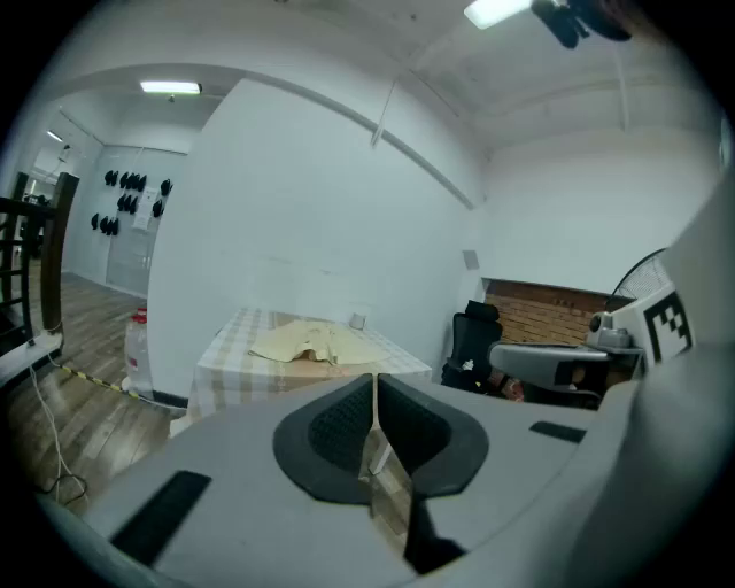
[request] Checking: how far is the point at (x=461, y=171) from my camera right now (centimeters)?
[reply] roughly 143.8 centimeters
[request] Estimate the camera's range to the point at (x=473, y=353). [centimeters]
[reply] roughly 143.8 centimeters
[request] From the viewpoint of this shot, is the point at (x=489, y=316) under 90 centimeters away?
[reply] no
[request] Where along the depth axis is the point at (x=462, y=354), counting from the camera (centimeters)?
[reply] roughly 146.0 centimeters
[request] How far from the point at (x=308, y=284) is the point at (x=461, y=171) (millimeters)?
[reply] roughly 1814 millimeters
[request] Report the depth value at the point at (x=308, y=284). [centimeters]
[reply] roughly 96.0 centimeters
